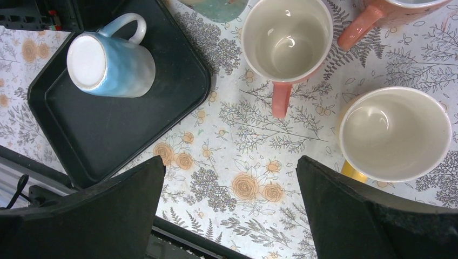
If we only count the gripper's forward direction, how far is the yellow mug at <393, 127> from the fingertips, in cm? 9.9 centimeters
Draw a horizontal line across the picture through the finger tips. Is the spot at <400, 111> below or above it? above
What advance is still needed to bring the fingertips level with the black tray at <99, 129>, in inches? 7.8 inches
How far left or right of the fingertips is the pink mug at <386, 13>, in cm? right: 13.6 centimeters
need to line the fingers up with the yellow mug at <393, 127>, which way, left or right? right
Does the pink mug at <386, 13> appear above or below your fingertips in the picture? above
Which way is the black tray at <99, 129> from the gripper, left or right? left
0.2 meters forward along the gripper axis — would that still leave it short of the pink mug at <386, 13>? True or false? false
